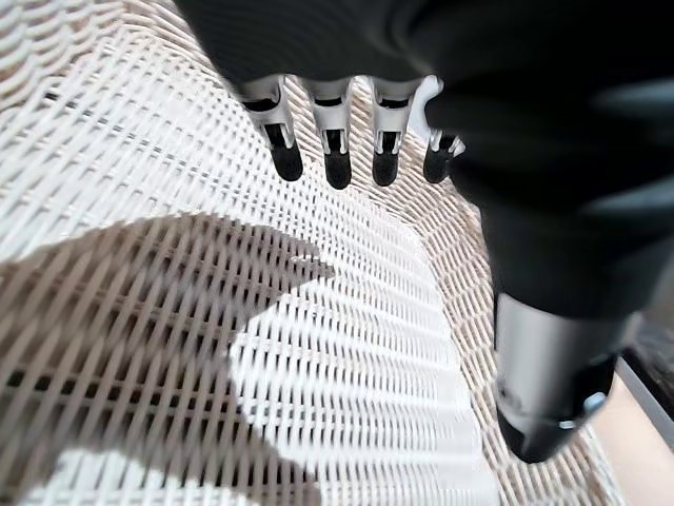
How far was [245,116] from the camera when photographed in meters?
0.225

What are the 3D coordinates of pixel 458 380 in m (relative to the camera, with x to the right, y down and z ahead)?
(0.080, 0.076, 0.234)

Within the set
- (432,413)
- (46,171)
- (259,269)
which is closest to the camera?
(46,171)

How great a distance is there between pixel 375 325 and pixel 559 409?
0.442ft

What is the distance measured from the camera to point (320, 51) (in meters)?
0.067

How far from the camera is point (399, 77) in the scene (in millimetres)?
77

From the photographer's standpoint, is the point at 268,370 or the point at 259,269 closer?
the point at 268,370

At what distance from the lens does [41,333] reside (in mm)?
93

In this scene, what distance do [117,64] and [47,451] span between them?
178 millimetres

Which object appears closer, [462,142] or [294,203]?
[462,142]

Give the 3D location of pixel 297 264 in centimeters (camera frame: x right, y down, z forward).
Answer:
(-2.6, -0.4, 18.3)

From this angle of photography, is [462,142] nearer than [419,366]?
Yes

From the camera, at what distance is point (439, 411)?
0.200 metres

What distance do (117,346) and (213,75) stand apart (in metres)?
0.190

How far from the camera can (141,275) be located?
0.398 ft

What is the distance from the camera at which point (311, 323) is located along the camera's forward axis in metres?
0.167

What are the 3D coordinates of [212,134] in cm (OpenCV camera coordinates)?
(-7.6, -7.9, 19.1)

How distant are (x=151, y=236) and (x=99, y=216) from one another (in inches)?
0.69

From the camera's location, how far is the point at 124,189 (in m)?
0.135

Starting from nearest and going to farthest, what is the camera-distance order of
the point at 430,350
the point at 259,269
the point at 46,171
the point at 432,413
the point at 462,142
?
the point at 462,142, the point at 46,171, the point at 259,269, the point at 432,413, the point at 430,350

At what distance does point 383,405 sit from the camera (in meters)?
0.173

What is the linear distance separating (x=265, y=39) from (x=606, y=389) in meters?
0.099

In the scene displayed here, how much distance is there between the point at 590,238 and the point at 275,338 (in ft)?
0.405
